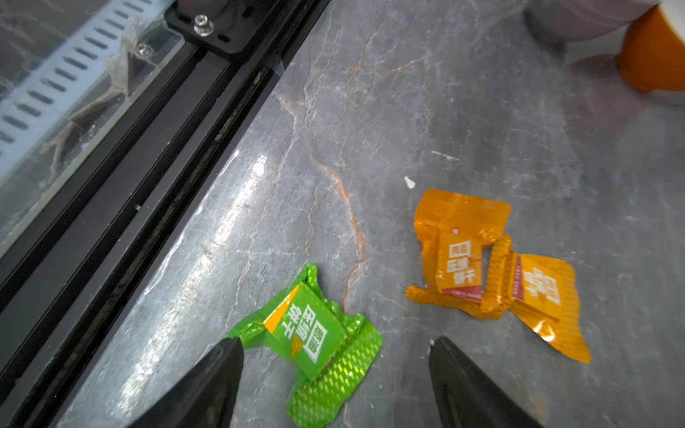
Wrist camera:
Q1. What's the straight-line gap from fingertip to the green packet seen at column 331, row 342?
A1. Approximately 0.047 m.

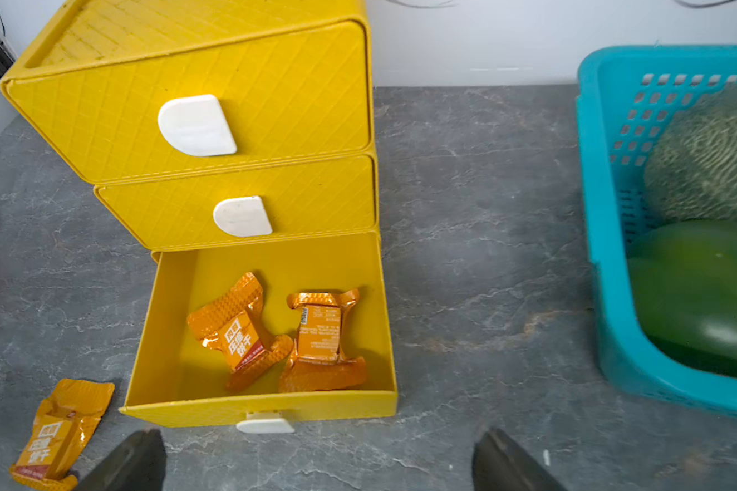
Q2. What's the straight-line gap from fingertip to the packet seen at column 69, row 411?
A2. Approximately 0.320 m.

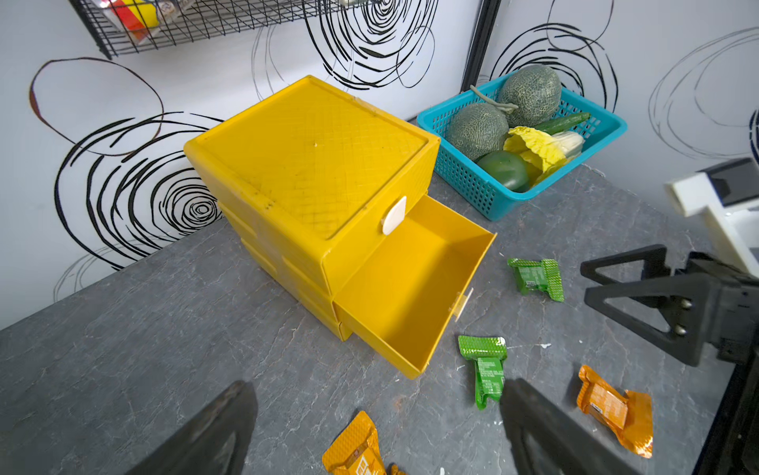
Q3. What's the straight-line gap from fingertip to the teal basket seen at column 494, row 200?
A3. Approximately 0.434 m.

